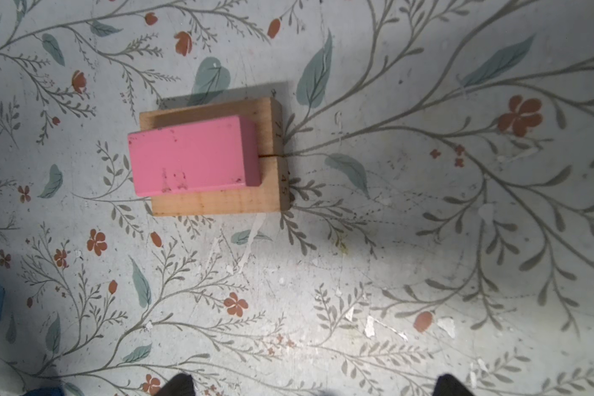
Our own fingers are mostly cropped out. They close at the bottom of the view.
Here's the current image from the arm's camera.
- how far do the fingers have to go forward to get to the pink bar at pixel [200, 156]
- ~0.066 metres.
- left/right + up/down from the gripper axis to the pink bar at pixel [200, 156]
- Left by 0.049 metres, then up by 0.057 metres.
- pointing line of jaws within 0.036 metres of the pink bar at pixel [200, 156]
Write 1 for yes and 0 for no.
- 0
